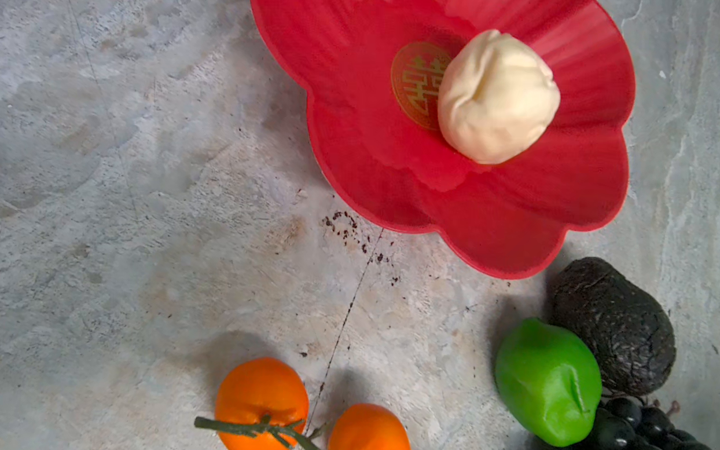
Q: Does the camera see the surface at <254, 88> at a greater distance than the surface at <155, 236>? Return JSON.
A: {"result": true}
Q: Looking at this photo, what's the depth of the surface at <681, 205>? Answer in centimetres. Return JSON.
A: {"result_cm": 37}
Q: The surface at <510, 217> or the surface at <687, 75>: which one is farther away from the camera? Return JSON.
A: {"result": "surface at <687, 75>"}
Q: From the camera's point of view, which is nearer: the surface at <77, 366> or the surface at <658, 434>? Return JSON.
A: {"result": "surface at <77, 366>"}
